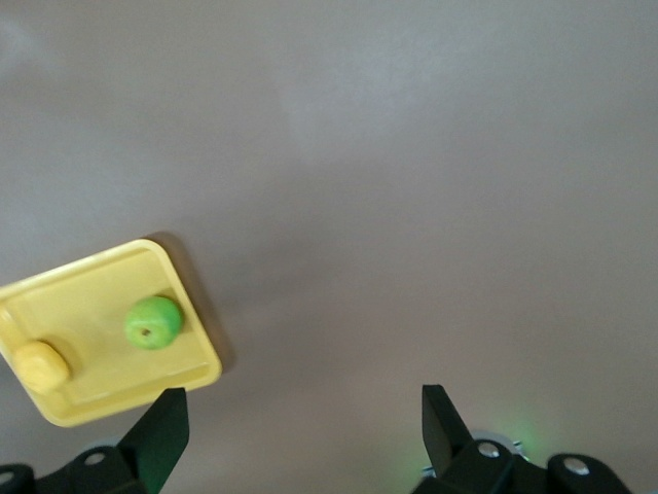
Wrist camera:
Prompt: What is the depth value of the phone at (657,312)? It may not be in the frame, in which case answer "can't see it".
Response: can't see it

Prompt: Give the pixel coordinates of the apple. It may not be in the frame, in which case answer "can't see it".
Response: (153,322)

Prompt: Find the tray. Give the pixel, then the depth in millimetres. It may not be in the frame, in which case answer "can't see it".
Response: (98,293), 646 mm

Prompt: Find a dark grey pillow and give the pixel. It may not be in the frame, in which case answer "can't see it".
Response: can't see it

